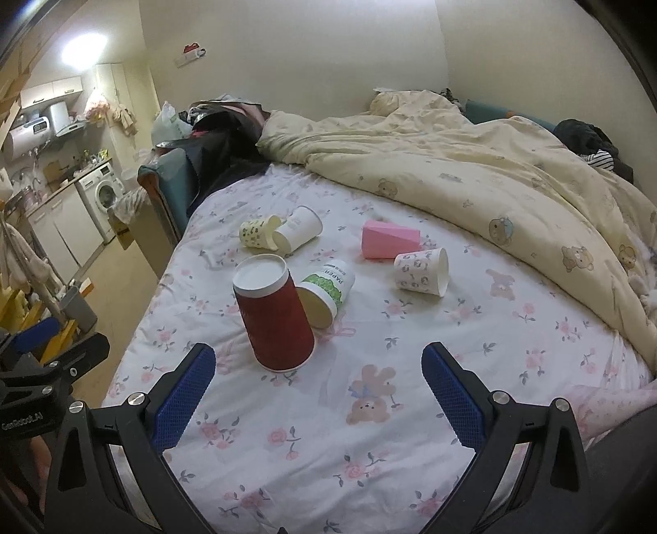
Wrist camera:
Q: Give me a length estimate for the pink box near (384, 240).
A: 0.098 metres
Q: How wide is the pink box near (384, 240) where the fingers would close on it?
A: 0.059 metres
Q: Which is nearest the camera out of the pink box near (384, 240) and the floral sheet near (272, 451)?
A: the floral sheet
